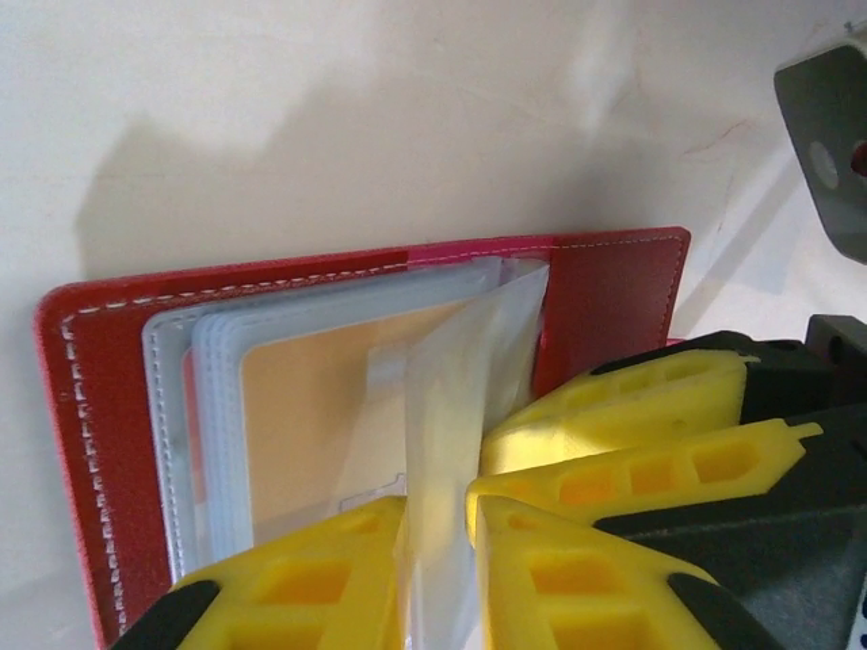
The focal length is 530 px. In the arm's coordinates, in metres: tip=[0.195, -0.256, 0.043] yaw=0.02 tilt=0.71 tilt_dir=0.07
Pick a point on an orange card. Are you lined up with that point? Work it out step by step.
Orange card: at (304, 406)
Spot straight below the gripper: (384, 473)
Error right in the image: about -0.015 m
Error up in the image: about 0.022 m
Image right, in the arm's axes = (cos(yaw), sin(yaw)) = (cos(0.02), sin(0.02)) = (1.000, 0.020)
Image up, in the arm's axes = (-sin(yaw), cos(yaw)) = (-0.020, 1.000)
Move = error right * image right + error up * image up = -0.015 * (1.000, 0.020) + 0.022 * (-0.020, 1.000) = (-0.015, 0.022) m
New position = tip + move = (0.195, -0.256) + (-0.015, 0.022) = (0.180, -0.234) m
Length of the move = sqrt((-0.015)^2 + 0.022^2) = 0.027 m
Lined up (within 0.02 m)? 0.027 >= 0.02, so no
